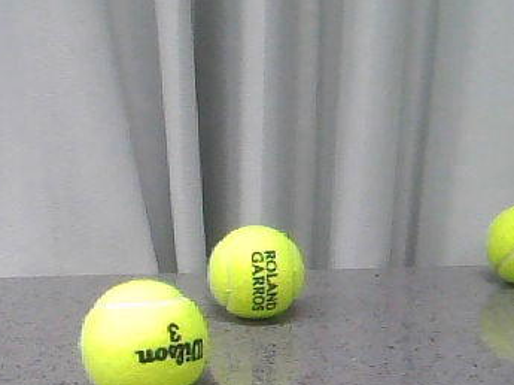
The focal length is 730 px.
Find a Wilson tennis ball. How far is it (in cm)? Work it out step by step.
Position in the image: (145, 339)
Endpoints: (81, 343), (207, 343)
Size in the image = 207 - 81 = 126 px
Actual size ≈ 6.6 cm
Distance = focal length × actual size / size in the image = 730 × 6.6 / 126 = 38.2 cm
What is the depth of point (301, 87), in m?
0.623
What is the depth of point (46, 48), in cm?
60.4
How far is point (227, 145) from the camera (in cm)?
64.4
